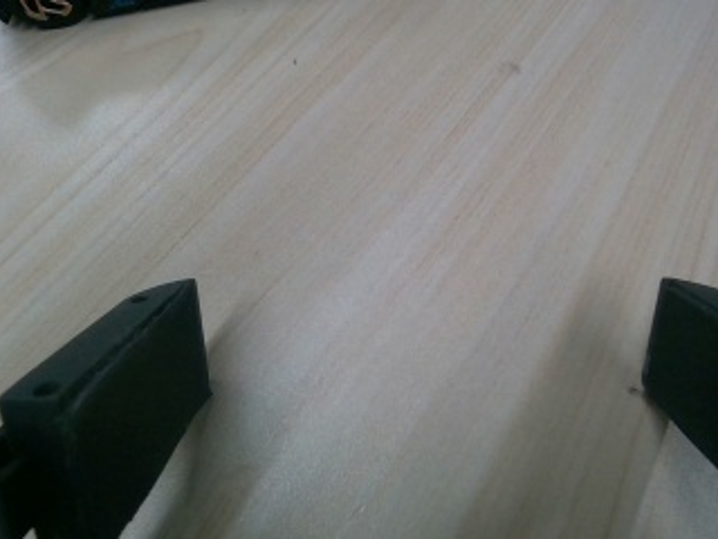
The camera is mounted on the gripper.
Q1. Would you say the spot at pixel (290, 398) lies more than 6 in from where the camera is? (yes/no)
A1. No

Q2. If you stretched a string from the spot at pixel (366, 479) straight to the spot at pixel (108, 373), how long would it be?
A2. 2.0 in or so.

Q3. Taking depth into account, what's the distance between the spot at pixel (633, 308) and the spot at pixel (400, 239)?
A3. Close to 2.1 in.

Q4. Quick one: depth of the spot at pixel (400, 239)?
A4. Its depth is about 4.5 in.

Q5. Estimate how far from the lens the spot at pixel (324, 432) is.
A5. 3.7 in from the camera.

